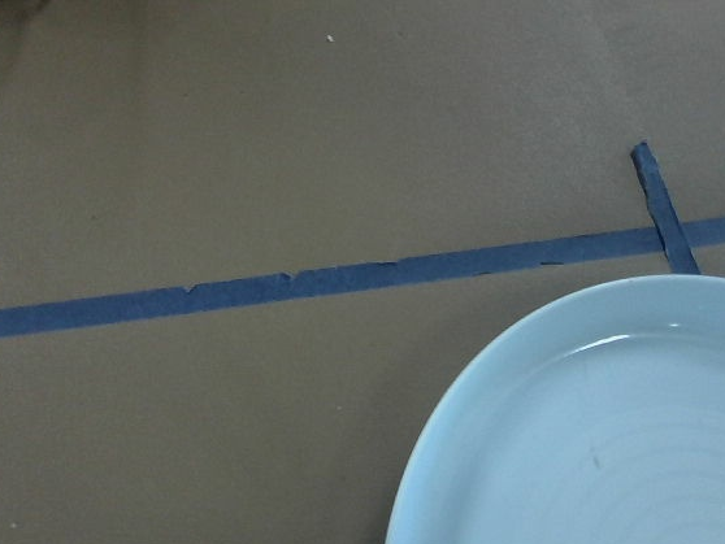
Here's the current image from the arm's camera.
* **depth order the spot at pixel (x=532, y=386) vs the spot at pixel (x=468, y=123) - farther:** The spot at pixel (x=468, y=123)
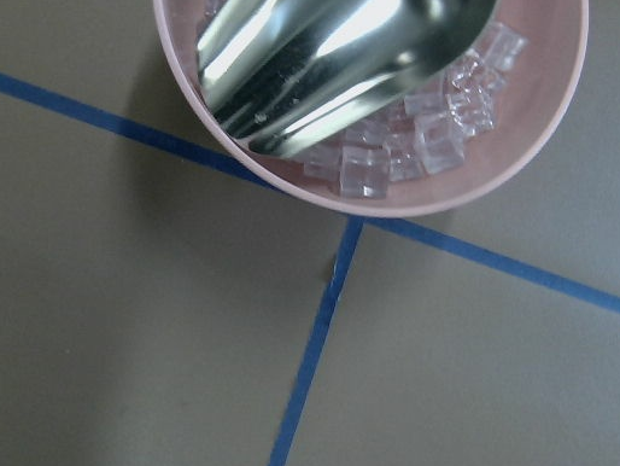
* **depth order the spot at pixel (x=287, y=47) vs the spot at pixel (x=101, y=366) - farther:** The spot at pixel (x=101, y=366)
